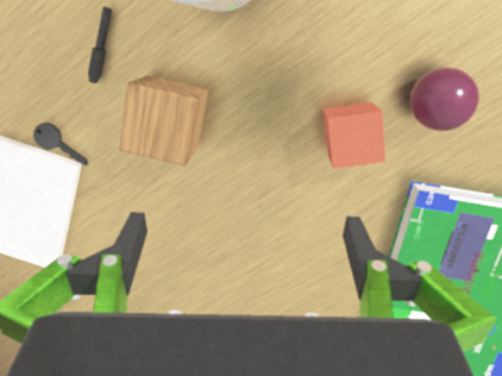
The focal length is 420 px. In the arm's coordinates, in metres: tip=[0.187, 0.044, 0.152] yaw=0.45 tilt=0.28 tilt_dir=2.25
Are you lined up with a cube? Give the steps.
Cube: at (355, 135)
Going straight down, the gripper lands at: (261, 129)
Error right in the image ≈ 0.064 m
Error up in the image ≈ 0.007 m
Image right, in the arm's axes = (cos(yaw), sin(yaw)) = (cos(0.45), sin(0.45)) = (0.900, 0.435)
Image up, in the arm's axes = (-sin(yaw), cos(yaw)) = (-0.435, 0.900)
Move = error right · image right + error up · image up = 0.064 · (0.900, 0.435) + 0.007 · (-0.435, 0.900) = (0.055, 0.034) m
New position = tip + move = (0.187, 0.044) + (0.055, 0.034) = (0.242, 0.078) m
Distance to move = √(0.055² + 0.034²) = 0.065 m
Lined up (within 0.02 m)? 0.065 ≥ 0.02, so no
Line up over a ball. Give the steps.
Ball: at (444, 99)
Going straight down, the gripper lands at: (261, 129)
Error right in the image ≈ 0.116 m
Error up in the image ≈ 0.034 m
Image right, in the arm's axes = (cos(yaw), sin(yaw)) = (cos(0.45), sin(0.45)) = (0.900, 0.435)
Image up, in the arm's axes = (-sin(yaw), cos(yaw)) = (-0.435, 0.900)
Move = error right · image right + error up · image up = 0.116 · (0.900, 0.435) + 0.034 · (-0.435, 0.900) = (0.090, 0.081) m
New position = tip + move = (0.187, 0.044) + (0.090, 0.081) = (0.277, 0.125) m
Distance to move = √(0.090² + 0.081²) = 0.121 m
Lined up to begin with (within 0.02 m)? 0.121 ≥ 0.02, so no
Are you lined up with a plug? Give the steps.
Plug: at (99, 48)
Going straight down, the gripper lands at: (261, 129)
Error right in the image ≈ -0.119 m
Error up in the image ≈ 0.057 m
Image right, in the arm's axes = (cos(yaw), sin(yaw)) = (cos(0.45), sin(0.45)) = (0.900, 0.435)
Image up, in the arm's axes = (-sin(yaw), cos(yaw)) = (-0.435, 0.900)
Move = error right · image right + error up · image up = -0.119 · (0.900, 0.435) + 0.057 · (-0.435, 0.900) = (-0.132, 0.000) m
New position = tip + move = (0.187, 0.044) + (-0.132, 0.000) = (0.055, 0.044) m
Distance to move = √((-0.132)² + 0.000²) = 0.132 m
Lined up (within 0.02 m)? 0.132 ≥ 0.02, so no
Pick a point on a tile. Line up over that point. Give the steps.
Tile: at (8, 195)
Going straight down, the gripper lands at: (261, 129)
Error right in the image ≈ -0.208 m
Error up in the image ≈ -0.062 m
Image right, in the arm's axes = (cos(yaw), sin(yaw)) = (cos(0.45), sin(0.45)) = (0.900, 0.435)
Image up, in the arm's axes = (-sin(yaw), cos(yaw)) = (-0.435, 0.900)
Move = error right · image right + error up · image up = -0.208 · (0.900, 0.435) + (-0.062) · (-0.435, 0.900) = (-0.160, -0.146) m
New position = tip + move = (0.187, 0.044) + (-0.160, -0.146) = (0.027, -0.102) m
Distance to move = √((-0.160)² + (-0.146)²) = 0.217 m
Lined up to begin with (within 0.02 m)? 0.217 ≥ 0.02, so no
